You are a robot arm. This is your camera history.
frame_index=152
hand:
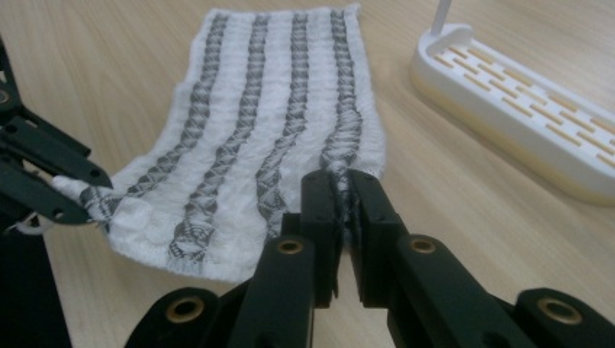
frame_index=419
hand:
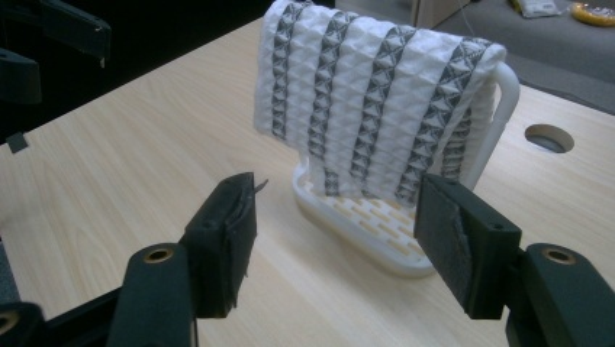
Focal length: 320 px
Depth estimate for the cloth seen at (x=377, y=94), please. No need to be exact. Along the camera's viewing axis, the cloth seen at (x=377, y=94) is 0.18 meters out.
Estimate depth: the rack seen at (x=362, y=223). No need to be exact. The rack seen at (x=362, y=223) is at a depth of 0.30 meters.
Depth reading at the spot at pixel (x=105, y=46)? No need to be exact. The spot at pixel (x=105, y=46) appears at a camera distance of 0.21 meters.
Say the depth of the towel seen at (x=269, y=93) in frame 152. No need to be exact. Relative to the camera, the towel seen at (x=269, y=93) in frame 152 sits at a depth of 0.22 meters.
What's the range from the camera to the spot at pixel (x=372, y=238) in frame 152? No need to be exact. Along the camera's viewing axis, the spot at pixel (x=372, y=238) in frame 152 is 0.08 meters out.
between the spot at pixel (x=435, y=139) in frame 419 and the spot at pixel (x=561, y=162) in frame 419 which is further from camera Of the two, the spot at pixel (x=435, y=139) in frame 419 and the spot at pixel (x=561, y=162) in frame 419, the farther is the spot at pixel (x=561, y=162) in frame 419.
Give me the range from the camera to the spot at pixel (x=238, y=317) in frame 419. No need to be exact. Along the camera's viewing axis, the spot at pixel (x=238, y=317) in frame 419 is 0.27 meters out.
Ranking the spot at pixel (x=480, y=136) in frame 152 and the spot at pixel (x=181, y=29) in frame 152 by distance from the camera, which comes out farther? Checking the spot at pixel (x=480, y=136) in frame 152 against the spot at pixel (x=181, y=29) in frame 152, the farther from the camera turns out to be the spot at pixel (x=181, y=29) in frame 152.
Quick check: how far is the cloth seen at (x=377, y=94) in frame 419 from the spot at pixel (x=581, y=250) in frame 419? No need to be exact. Going straight from the cloth seen at (x=377, y=94) in frame 419 to the spot at pixel (x=581, y=250) in frame 419 covers 0.25 meters.
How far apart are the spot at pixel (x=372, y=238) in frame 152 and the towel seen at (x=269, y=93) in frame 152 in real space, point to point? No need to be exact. The distance separating the spot at pixel (x=372, y=238) in frame 152 and the towel seen at (x=269, y=93) in frame 152 is roughly 0.17 meters.
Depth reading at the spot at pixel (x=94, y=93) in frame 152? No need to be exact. Along the camera's viewing axis, the spot at pixel (x=94, y=93) in frame 152 is 0.23 meters out.
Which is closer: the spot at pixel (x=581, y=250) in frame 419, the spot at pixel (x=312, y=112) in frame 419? Of the spot at pixel (x=581, y=250) in frame 419 and the spot at pixel (x=312, y=112) in frame 419, nearest the camera position is the spot at pixel (x=312, y=112) in frame 419.
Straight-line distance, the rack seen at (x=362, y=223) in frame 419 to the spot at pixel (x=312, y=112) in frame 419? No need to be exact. The vector from the rack seen at (x=362, y=223) in frame 419 to the spot at pixel (x=312, y=112) in frame 419 has a length of 0.13 meters.
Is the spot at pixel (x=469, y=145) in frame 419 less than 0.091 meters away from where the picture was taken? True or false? false
